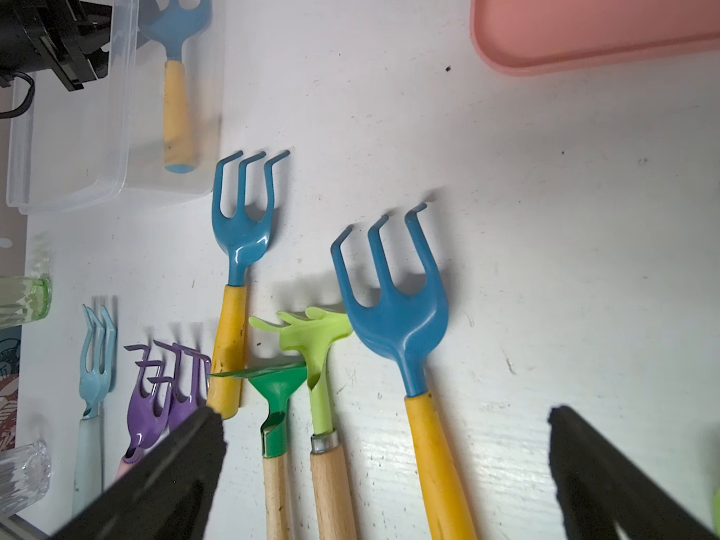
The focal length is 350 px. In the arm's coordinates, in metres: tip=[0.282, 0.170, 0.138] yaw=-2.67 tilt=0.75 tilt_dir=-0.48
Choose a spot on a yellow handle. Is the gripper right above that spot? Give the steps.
Yellow handle: at (443, 512)
Going straight down, the gripper lands at: (486, 341)
Gap right in the picture ≈ -0.022 m
Gap up in the picture ≈ -0.083 m
Picture right, in the arm's axes = (cos(yaw), sin(yaw)) = (cos(-2.67), sin(-2.67)) = (-0.891, -0.454)
Picture up, in the arm's axes = (-sin(yaw), cos(yaw)) = (0.454, -0.891)
Move = gap right * picture right + gap up * picture up = -0.022 * (-0.891, -0.454) + (-0.083) * (0.454, -0.891) = (-0.018, 0.084) m
Goal = tip + move = (0.282, 0.170) + (-0.018, 0.084) = (0.264, 0.254) m
Distance to move = sqrt((-0.018)^2 + 0.084^2) = 0.086 m
Lined up (within 0.02 m)? 0.086 >= 0.02, so no
